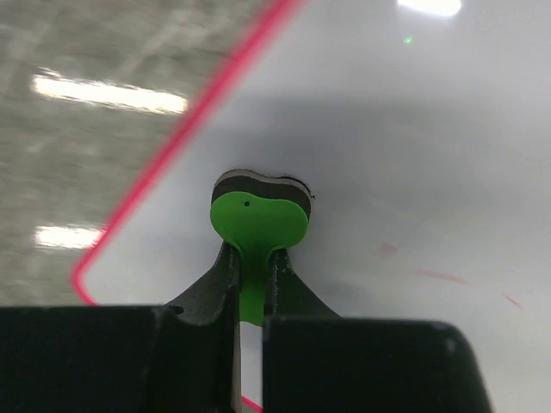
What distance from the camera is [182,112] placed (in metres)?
0.22

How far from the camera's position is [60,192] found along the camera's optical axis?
211mm

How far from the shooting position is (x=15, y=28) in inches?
7.37

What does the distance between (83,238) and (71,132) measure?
0.07 m

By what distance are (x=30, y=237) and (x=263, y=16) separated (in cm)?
20.5

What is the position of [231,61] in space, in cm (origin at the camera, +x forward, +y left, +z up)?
(21.7, 2.8, 9.5)

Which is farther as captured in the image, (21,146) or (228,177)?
(21,146)

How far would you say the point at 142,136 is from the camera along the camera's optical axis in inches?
8.44

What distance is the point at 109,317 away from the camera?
0.111 feet

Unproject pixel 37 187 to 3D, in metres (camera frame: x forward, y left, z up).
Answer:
(0.207, 0.147, 0.013)

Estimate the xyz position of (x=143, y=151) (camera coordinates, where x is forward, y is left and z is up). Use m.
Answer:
(0.216, 0.084, 0.037)

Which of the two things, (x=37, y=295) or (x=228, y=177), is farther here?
(x=37, y=295)

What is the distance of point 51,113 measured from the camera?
7.88 inches

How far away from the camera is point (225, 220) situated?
122mm

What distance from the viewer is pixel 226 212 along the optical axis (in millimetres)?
120

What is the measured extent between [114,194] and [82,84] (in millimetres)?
68

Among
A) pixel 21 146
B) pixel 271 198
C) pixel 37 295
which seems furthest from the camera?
pixel 37 295

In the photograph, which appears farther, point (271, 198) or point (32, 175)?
point (32, 175)

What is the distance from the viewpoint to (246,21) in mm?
213

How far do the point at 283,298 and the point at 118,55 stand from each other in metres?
0.19

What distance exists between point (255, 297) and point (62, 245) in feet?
0.52

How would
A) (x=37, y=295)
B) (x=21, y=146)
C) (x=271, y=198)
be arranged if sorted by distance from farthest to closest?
(x=37, y=295) → (x=21, y=146) → (x=271, y=198)

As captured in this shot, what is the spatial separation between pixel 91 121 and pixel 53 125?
0.85 inches
